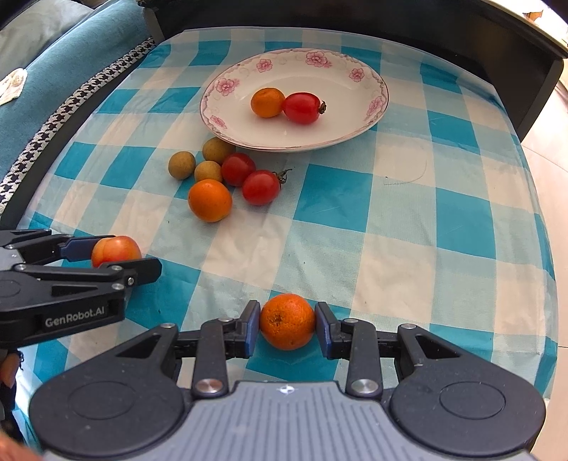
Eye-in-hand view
I want to know how far the small orange mandarin near column 287, row 321 is from the camera. Roughly is fine. Answer: 129 mm
Any idea how far the surface at column 122, row 209 is from the surface at column 503, row 280? Roughly is fine. Answer: 344 mm
From the viewpoint of this shot, is the floral-rimmed white plate near column 369, row 116 under 87 mm away? Write 1 for yes and 0 for no. Answer: 0
distance camera the blue-and-cream checked tablecloth near column 391, row 226
Roughly is fine. Answer: 189 mm
Distance of the surface at column 122, row 209 from the lens? Roughly is fine. Answer: 221 mm
Report the depth value at the surface at column 272, row 181. Roughly is fine. Answer: 193 mm
